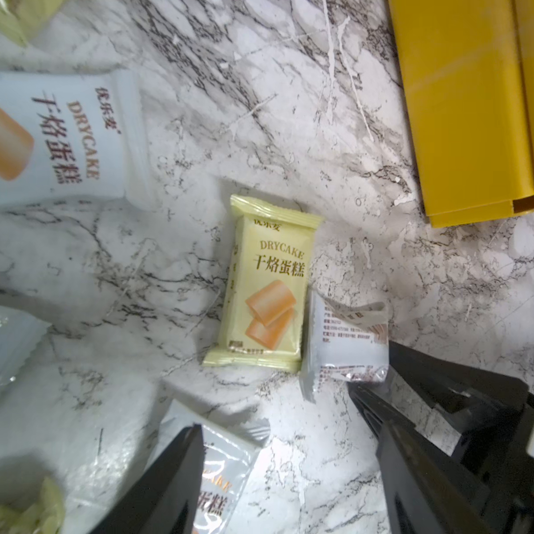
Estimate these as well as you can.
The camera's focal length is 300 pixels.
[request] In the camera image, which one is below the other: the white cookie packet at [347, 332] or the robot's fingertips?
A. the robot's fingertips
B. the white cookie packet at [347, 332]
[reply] A. the robot's fingertips
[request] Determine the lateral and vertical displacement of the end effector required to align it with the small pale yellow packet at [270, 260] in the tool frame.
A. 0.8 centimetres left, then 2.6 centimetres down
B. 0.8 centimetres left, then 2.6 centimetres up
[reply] B. 0.8 centimetres left, then 2.6 centimetres up
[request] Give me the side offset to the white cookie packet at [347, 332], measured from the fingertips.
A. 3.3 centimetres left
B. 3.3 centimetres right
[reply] B. 3.3 centimetres right
